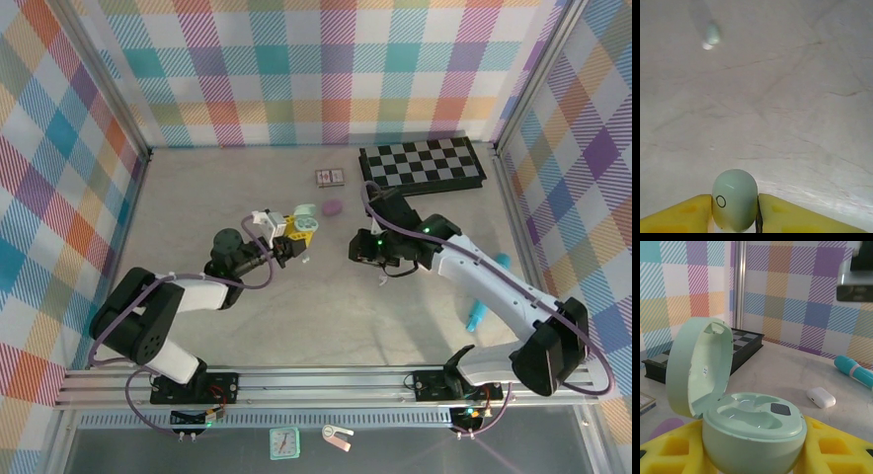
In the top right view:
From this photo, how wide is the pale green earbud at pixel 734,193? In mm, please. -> 14
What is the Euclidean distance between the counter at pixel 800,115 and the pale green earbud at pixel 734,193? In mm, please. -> 182
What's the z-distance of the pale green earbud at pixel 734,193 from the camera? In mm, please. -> 84
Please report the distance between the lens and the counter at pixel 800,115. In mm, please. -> 252
